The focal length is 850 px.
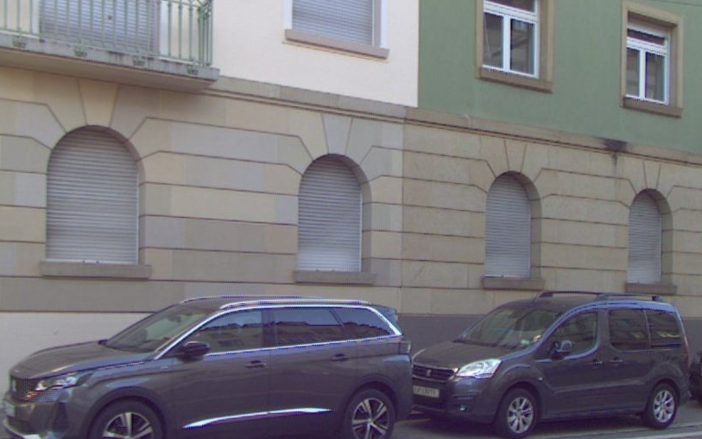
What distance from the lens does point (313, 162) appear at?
46.6 ft

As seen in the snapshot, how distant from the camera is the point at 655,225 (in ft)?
61.8

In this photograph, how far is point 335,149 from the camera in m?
14.2

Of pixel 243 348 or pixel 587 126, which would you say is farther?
pixel 587 126

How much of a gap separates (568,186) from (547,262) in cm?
153

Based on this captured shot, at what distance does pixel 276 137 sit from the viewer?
13464 mm

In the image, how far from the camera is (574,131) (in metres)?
17.2

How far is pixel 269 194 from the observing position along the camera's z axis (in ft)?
43.6

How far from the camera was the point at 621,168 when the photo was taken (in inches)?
706

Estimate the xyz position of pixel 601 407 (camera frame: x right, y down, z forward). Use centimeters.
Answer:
(345, 249, 1172)

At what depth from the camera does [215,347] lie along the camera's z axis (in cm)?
850

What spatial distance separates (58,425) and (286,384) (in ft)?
7.87

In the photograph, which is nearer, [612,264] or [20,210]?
[20,210]

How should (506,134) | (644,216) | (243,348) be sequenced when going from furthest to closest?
1. (644,216)
2. (506,134)
3. (243,348)

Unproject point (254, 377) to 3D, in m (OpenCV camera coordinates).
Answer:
(-1.00, 1.56, 8.59)

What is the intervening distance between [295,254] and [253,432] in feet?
14.8

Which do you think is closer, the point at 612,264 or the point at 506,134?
the point at 506,134

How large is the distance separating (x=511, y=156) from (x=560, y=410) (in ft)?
19.8

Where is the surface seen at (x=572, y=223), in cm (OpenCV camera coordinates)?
(432, 10, 1704)

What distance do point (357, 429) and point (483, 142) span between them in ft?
24.0

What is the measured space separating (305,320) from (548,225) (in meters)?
8.33

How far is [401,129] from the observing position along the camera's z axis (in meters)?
14.8

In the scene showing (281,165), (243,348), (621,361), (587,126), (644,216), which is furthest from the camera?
(644,216)
